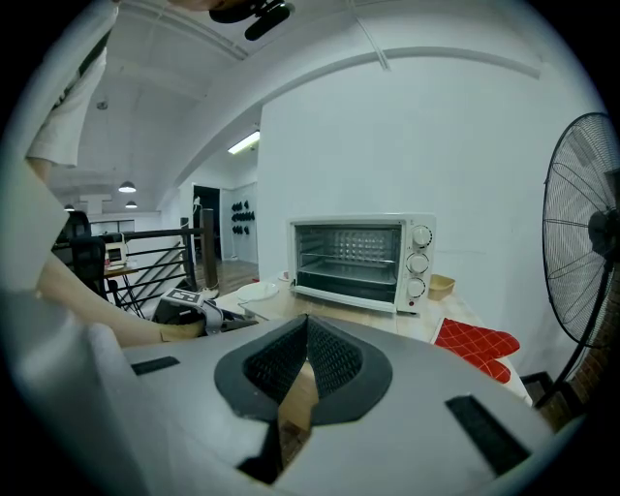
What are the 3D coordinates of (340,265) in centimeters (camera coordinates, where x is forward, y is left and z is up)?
(58.2, -12.2, -8.9)

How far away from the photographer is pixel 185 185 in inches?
116.68

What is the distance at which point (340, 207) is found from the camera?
0.745 metres

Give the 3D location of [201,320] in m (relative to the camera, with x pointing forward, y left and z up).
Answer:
(0.170, 0.157, -0.111)

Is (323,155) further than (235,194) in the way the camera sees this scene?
No

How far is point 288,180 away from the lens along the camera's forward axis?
0.894 metres

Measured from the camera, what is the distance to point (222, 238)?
3978mm

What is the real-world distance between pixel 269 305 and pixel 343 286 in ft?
0.756

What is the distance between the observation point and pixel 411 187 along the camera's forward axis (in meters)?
0.565

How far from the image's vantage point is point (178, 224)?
10.200 feet

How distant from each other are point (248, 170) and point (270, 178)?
3.467 metres

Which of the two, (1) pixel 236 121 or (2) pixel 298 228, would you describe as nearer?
(2) pixel 298 228

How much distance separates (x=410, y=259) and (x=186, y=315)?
0.444 metres

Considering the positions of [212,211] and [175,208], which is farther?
[175,208]

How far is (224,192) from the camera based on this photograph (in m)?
3.840

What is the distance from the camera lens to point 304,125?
79.5 cm

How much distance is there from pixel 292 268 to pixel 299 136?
850 mm

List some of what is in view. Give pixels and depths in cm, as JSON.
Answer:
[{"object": "oven", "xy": [360, 261], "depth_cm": 59.2}]
